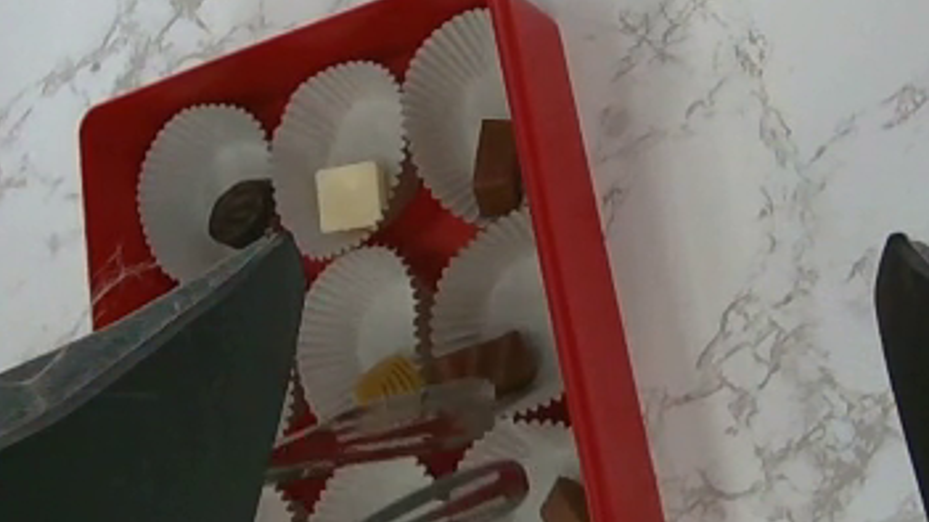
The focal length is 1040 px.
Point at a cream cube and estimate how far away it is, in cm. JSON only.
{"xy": [350, 192], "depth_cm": 43.4}
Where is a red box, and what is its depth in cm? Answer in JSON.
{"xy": [385, 27], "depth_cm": 41.9}
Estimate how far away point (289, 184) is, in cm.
43.9
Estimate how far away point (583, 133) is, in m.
0.425
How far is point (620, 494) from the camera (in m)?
0.346
